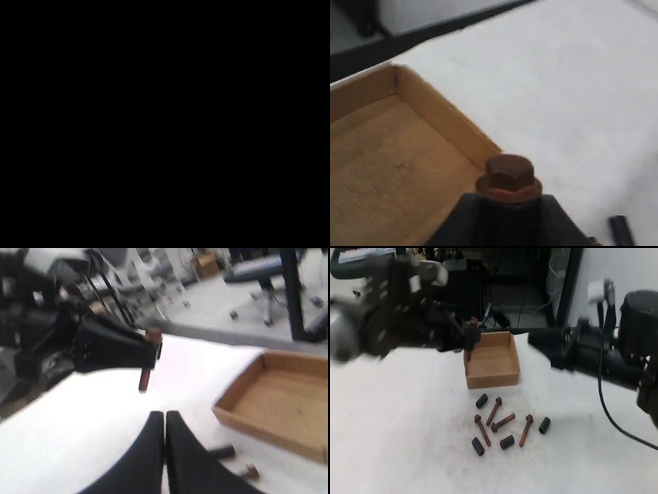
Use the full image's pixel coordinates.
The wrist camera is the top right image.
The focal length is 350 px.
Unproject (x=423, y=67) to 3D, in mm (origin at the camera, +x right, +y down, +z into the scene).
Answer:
(-86, -68, 433)

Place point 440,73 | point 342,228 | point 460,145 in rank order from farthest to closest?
1. point 440,73
2. point 460,145
3. point 342,228

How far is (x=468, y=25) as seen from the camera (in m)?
0.522

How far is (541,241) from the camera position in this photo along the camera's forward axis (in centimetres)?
9.9

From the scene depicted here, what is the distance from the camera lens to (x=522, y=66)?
491 millimetres

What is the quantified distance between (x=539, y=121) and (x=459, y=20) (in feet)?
0.678

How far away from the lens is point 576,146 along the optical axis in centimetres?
41.8

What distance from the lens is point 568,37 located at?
0.572 meters

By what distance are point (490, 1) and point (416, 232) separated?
2.680 ft

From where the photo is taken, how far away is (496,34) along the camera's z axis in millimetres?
525

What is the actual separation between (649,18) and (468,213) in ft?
2.324

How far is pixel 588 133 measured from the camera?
17.23 inches

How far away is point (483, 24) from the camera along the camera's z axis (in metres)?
0.533

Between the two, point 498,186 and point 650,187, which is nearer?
point 498,186

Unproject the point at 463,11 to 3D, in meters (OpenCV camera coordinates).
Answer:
(-0.094, -0.346, 1.092)

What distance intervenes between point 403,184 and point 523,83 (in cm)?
21.5
